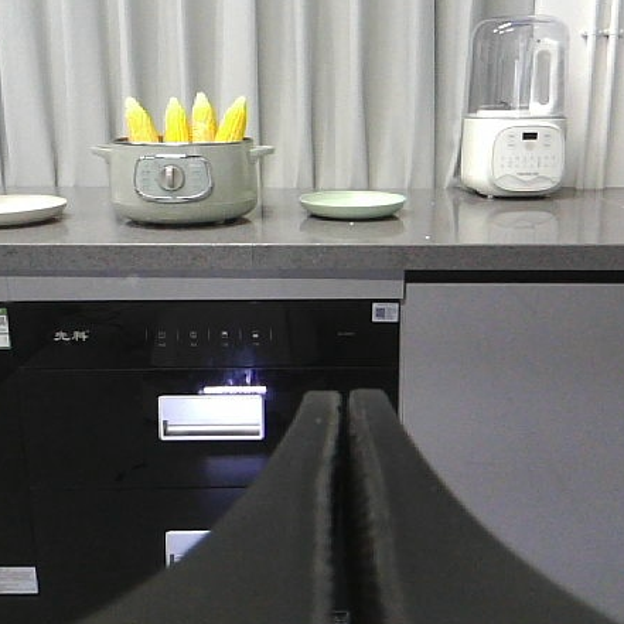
If this photo were printed across a two-page spread, which page would the white blender be on, left or right?
[1] left [2] right
Answer: [2]
Suppose another picture is butted against this photo's right edge. Is the corn nearer that shared border than the opposite edge?
[1] no [2] yes
Answer: [1]
Seen from the camera, does reaching the corn from its right put the hand between the white blender and the corn?
[1] no [2] yes
Answer: [2]
